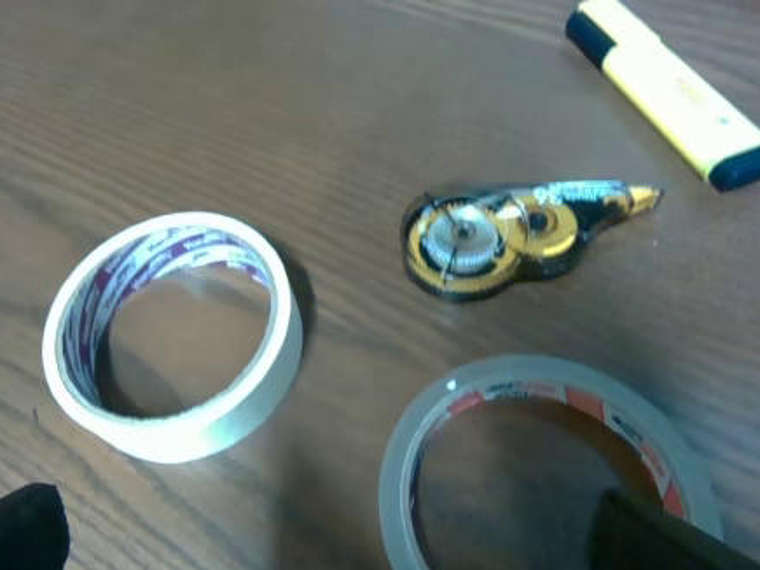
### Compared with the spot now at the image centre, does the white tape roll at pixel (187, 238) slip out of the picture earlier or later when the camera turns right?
earlier

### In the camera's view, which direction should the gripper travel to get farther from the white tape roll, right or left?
right

